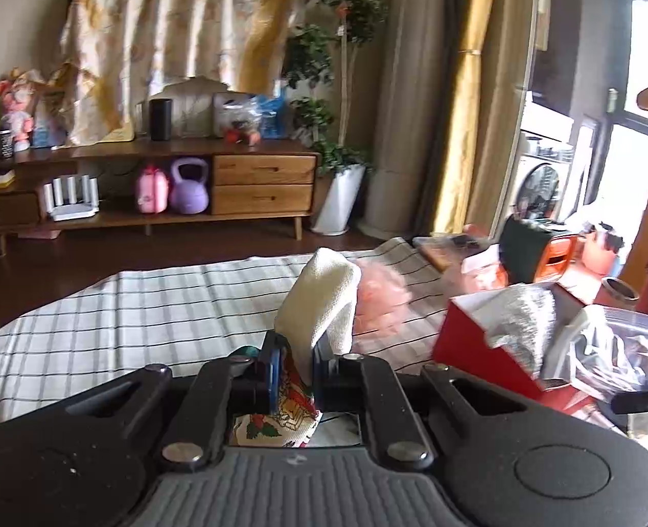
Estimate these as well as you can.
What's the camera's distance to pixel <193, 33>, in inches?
Roughly 58.0 in from the viewpoint.
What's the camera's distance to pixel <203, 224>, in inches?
Roughly 77.1 in from the viewpoint.
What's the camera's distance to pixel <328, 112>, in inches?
Roughly 74.6 in from the viewpoint.
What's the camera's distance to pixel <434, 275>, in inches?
Roughly 31.1 in from the viewpoint.
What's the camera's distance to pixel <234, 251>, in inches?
Roughly 70.9 in from the viewpoint.
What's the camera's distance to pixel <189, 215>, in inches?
Roughly 67.7 in from the viewpoint.
